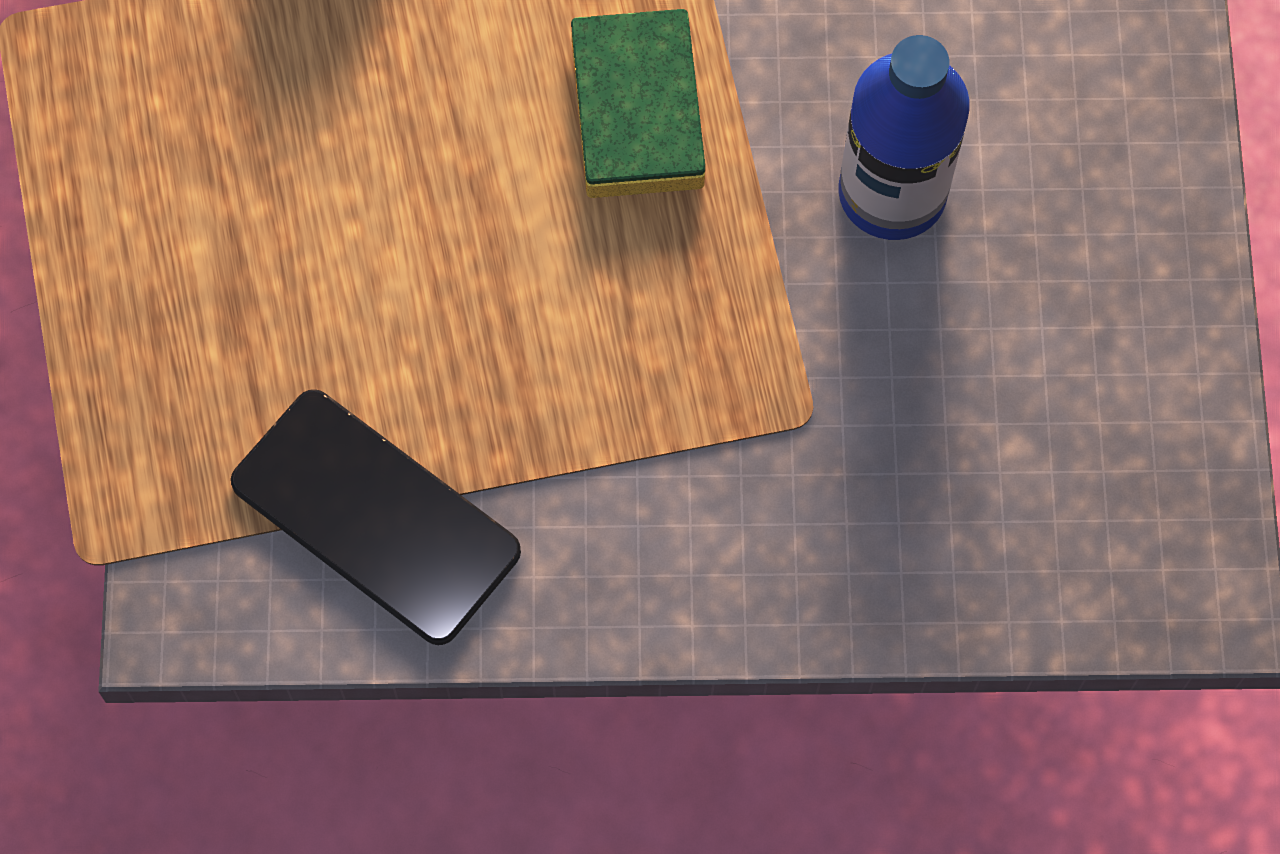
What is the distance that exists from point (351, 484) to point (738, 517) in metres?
0.210

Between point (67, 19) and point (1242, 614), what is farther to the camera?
point (67, 19)

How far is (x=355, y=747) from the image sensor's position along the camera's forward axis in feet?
7.118

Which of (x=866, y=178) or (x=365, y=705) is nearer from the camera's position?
(x=866, y=178)

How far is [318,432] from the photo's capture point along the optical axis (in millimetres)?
1549

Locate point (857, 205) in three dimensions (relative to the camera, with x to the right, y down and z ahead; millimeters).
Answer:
(120, -123, 1581)

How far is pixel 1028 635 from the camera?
152.3cm

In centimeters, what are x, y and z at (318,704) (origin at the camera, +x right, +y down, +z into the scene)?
(-24.6, 21.2, 218.1)

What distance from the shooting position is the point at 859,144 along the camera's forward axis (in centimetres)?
152.1

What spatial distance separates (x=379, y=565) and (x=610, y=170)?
25.6cm

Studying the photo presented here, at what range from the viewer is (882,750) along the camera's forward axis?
2.171 m

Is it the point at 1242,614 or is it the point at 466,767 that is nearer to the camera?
the point at 1242,614

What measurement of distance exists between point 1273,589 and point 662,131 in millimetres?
418

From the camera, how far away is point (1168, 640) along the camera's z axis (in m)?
1.522

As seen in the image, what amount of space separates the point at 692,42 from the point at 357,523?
34.6 centimetres

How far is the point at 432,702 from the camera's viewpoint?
218.2cm

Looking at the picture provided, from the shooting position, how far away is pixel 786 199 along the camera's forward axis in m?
1.610
